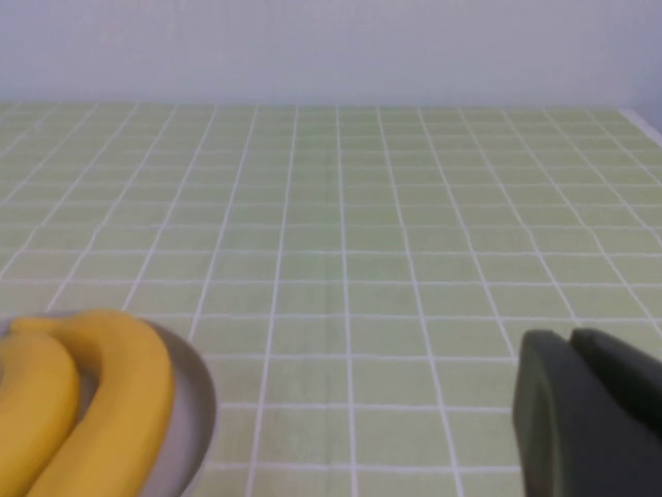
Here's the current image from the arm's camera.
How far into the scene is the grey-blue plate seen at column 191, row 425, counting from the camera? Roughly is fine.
32 cm
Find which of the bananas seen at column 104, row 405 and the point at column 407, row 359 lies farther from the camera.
The point at column 407, row 359
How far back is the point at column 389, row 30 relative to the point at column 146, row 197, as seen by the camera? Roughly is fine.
17 cm
